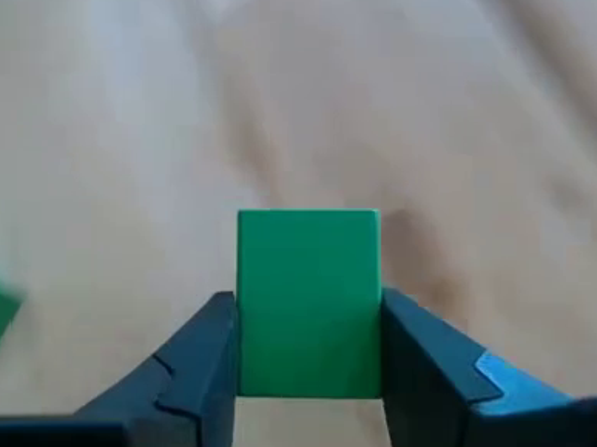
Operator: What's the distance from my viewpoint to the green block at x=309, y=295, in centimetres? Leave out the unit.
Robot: 9.9
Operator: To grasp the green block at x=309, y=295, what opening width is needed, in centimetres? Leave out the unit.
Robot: 2.8
